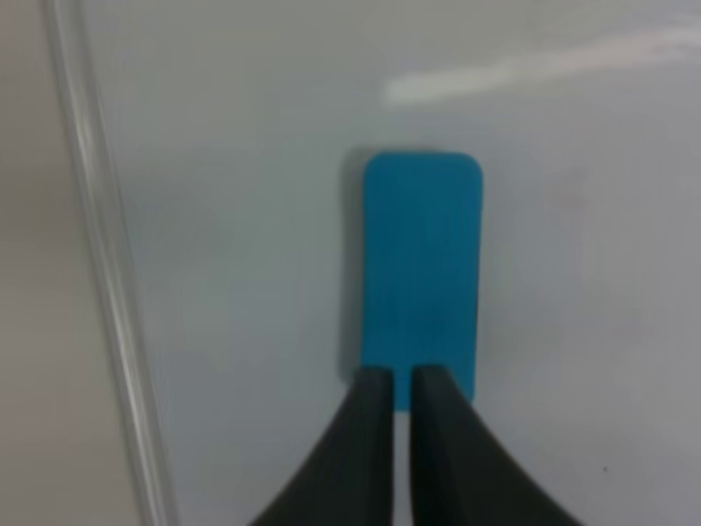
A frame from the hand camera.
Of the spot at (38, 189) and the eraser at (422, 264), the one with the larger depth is the spot at (38, 189).
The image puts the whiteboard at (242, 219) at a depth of 294 millimeters.
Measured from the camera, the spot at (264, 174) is 290 millimeters away.
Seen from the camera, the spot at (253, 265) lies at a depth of 294 millimeters.
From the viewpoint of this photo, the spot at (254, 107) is 287 millimeters away.
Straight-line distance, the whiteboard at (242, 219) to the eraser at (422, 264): 85 millimeters.
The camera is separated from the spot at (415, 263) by 261 millimeters.
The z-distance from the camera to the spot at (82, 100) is 302 millimeters.
